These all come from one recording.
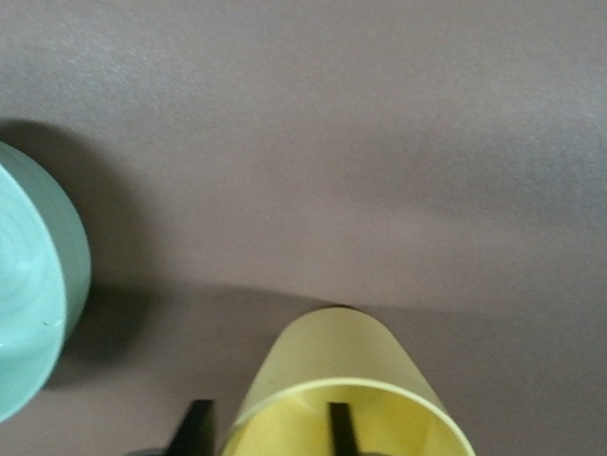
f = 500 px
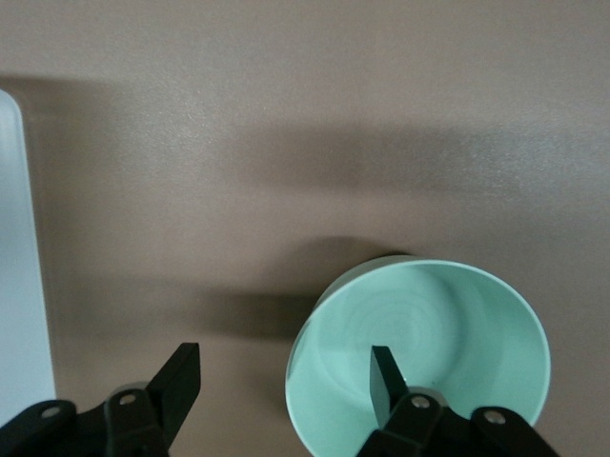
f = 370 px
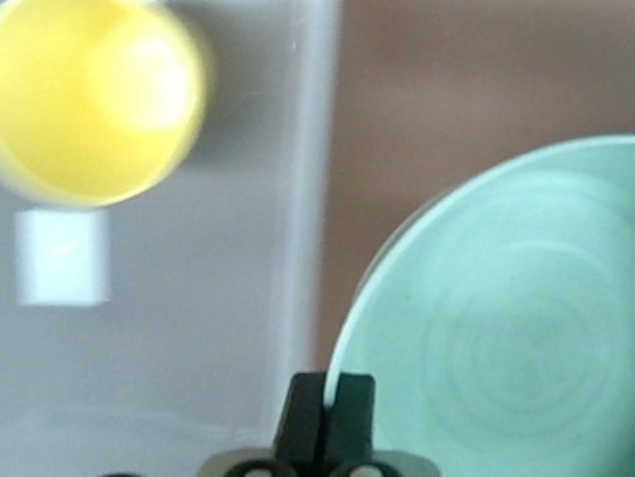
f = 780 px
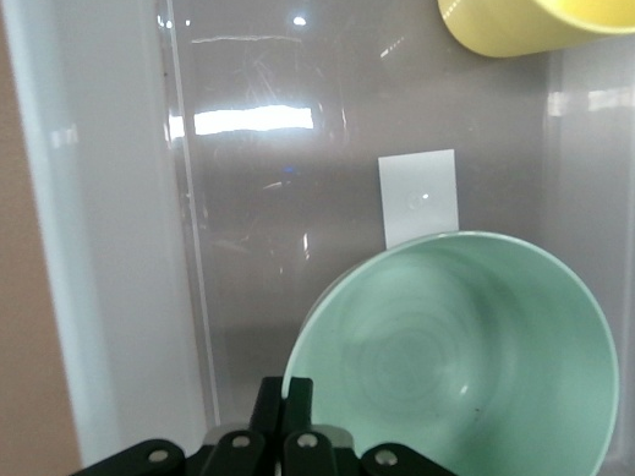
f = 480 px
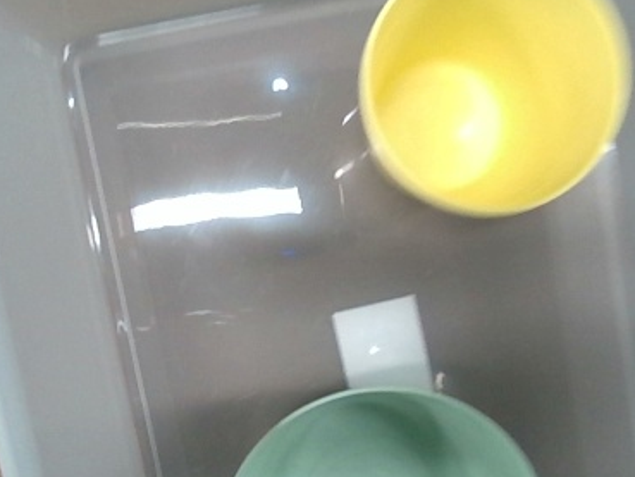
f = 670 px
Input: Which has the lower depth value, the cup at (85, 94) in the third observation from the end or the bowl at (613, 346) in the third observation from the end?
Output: The bowl.
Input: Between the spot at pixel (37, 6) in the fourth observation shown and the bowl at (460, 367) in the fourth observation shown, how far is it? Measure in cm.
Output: It's about 24.2 cm.
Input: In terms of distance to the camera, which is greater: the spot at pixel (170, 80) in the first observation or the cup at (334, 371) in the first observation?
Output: The spot at pixel (170, 80) in the first observation, by depth.
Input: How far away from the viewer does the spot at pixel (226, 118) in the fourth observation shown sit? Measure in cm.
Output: 21.1 cm.
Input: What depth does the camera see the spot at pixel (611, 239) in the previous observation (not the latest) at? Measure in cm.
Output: Close to 22.9 cm.
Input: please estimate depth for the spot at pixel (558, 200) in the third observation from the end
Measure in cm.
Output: 20.5 cm, roughly.
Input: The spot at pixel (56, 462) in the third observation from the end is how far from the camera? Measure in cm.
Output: 40.4 cm from the camera.
